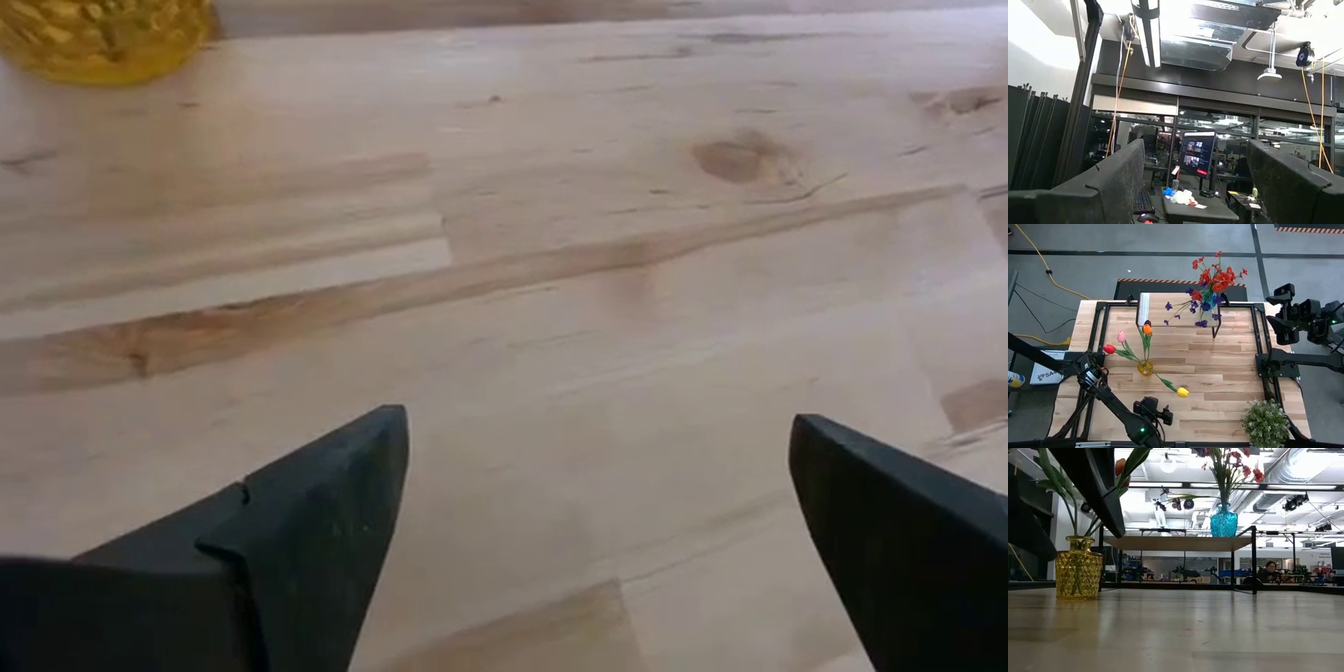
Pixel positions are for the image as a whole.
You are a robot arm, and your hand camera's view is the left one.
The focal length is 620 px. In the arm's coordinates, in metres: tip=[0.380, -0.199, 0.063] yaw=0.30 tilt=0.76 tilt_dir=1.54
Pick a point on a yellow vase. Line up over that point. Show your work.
Yellow vase: pixel (81, 22)
Going straight down, the gripper lands at: (526, 483)
Error right in the image ≈ -0.123 m
Error up in the image ≈ 0.108 m
Image right, in the arm's axes = (cos(yaw), sin(yaw)) = (cos(0.30), sin(0.30)) = (0.955, 0.296)
Image up, in the arm's axes = (-sin(yaw), cos(yaw)) = (-0.296, 0.955)
Move = error right × image right + error up × image up = -0.123 × (0.955, 0.296) + 0.108 × (-0.296, 0.955) = (-0.149, 0.067) m
Target = tip + move = (0.380, -0.199) + (-0.149, 0.067) = (0.231, -0.132) m
Length of the move = √((-0.149)² + 0.067²) = 0.163 m
Lined up before moving (within 0.02 m)? 0.163 ≥ 0.02, so no
